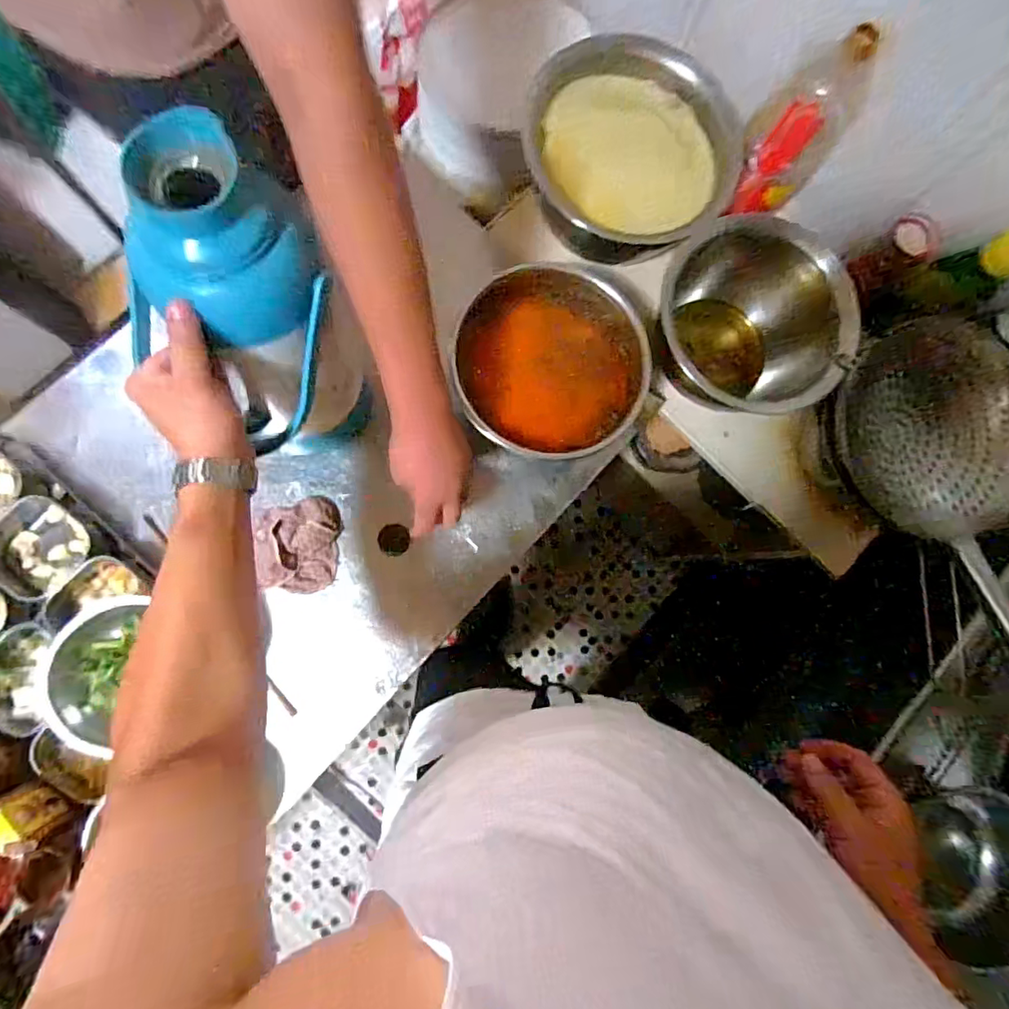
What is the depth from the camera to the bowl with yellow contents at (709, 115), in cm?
78.4
